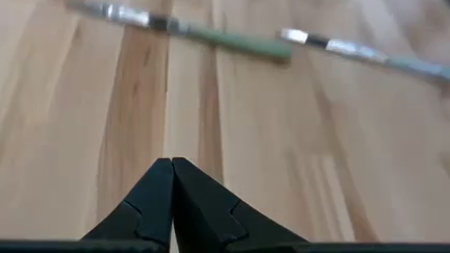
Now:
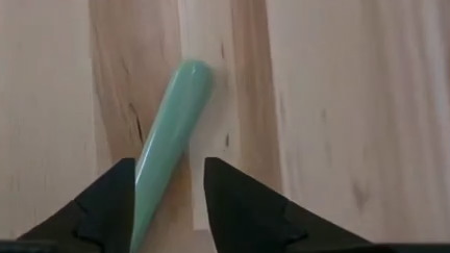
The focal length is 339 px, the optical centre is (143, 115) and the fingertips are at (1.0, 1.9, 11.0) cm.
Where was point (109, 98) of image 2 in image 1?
[106, 181]
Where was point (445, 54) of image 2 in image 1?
[345, 201]
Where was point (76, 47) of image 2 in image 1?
[91, 146]
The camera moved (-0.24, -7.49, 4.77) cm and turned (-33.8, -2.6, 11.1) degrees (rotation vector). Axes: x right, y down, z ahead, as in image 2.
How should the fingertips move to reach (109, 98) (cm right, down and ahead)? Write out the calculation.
Same point in image 1: (106, 181)
Lens distortion: small
With the camera's turn undone = (106, 181) rotated by (33.8, 2.6, -11.1) degrees = (114, -21)
Parallax in y = -21 - 98 = -119 px
Pixels from centre = -21 - 115 = -136 px
Depth = (focal length * move down - pixels from centre * move ahead) / parallax = (339 * (-7.49) - (-136) * 4.77) / (-119) = (-2539.11 - (-648.72)) / (-119) = -1890.39 / (-119) = 15.9 cm
Right of the camera = (x - centre x) * depth / focal length = (109 - 143) * 15.9 / 339 = -1.6 cm
Down from the camera = (y - centre y) * depth / focal length = (98 - 115) * 15.9 / 339 = -0.8 cm
Offset = (right, down, depth) - fingertips = (-1.6, -0.8, 15.9) - (1.0, 1.9, 11.0) = (-2.6, -2.7, 4.9) cm
Would closing now pinch that exact spot? no
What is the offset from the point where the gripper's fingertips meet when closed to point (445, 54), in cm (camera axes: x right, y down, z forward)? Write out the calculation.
Same point in image 1: (345, 201)
Lens distortion: small
With the camera's turn undone = (345, 201) rotated by (33.8, 2.6, -11.1) degrees = (374, -53)
Parallax in y = -53 - 54 = -107 px
Pixels from centre = -53 - 115 = -168 px
Depth = (focal length * move down - pixels from centre * move ahead) / parallax = (339 * (-7.49) - (-168) * 4.77) / (-107) = (-2539.11 - (-801.36)) / (-107) = -1737.75 / (-107) = 16.2 cm
Right of the camera ~ 14.6 cm
Down from the camera ~ -3.0 cm
Offset = (right, down, depth) - fingertips = (14.6, -3.0, 16.2) - (1.0, 1.9, 11.0) = (13.6, -4.9, 5.2) cm
Would closing now pinch that exact spot? no
